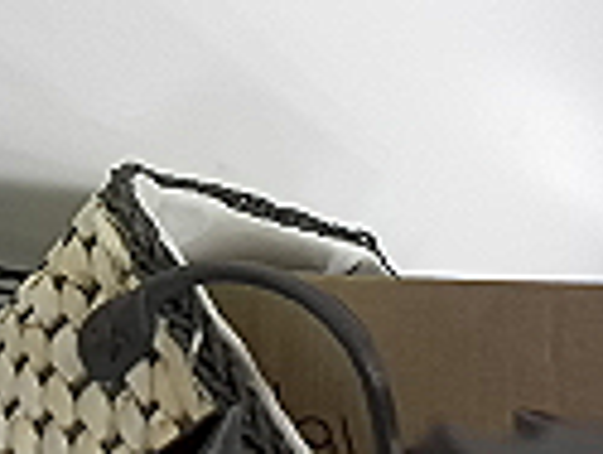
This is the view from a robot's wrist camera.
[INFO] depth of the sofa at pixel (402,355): Not in this picture
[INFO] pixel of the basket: (50,326)
